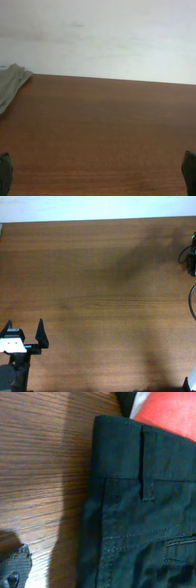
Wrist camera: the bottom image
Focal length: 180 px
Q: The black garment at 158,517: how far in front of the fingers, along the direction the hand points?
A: About 4.0 cm, forward only.
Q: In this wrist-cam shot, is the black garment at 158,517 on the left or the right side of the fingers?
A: right
